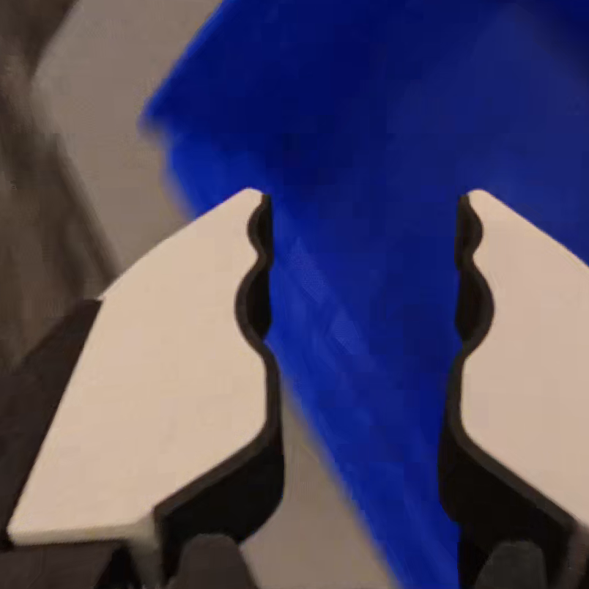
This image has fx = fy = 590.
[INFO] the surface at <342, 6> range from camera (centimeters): 31.9
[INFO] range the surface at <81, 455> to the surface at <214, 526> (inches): 0.7
